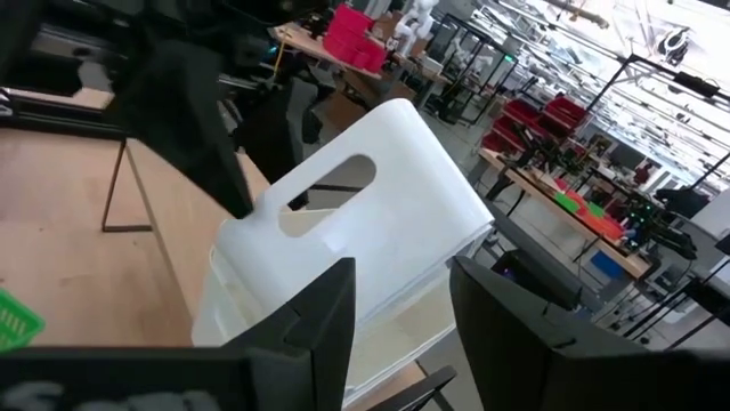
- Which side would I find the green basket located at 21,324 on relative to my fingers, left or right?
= left
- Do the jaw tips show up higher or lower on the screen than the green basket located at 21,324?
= higher
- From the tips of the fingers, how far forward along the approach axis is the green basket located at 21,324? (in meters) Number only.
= 0.166
